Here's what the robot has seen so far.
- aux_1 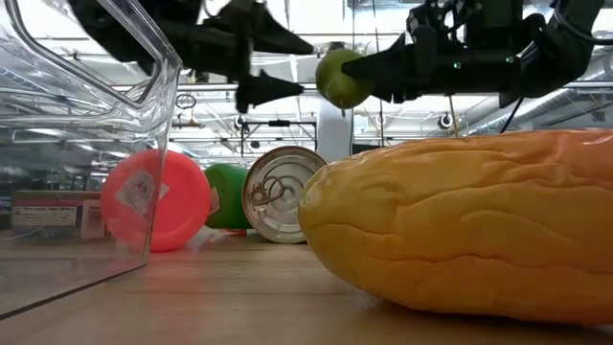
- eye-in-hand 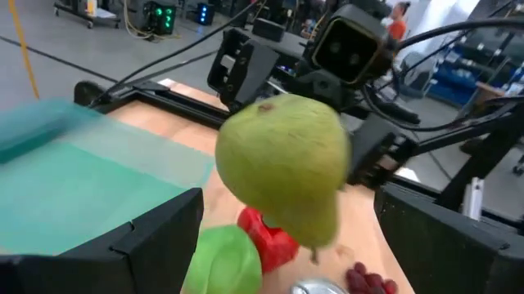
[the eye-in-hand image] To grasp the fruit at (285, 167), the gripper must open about 3 inches.
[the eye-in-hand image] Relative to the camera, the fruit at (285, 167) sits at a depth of 5 inches.
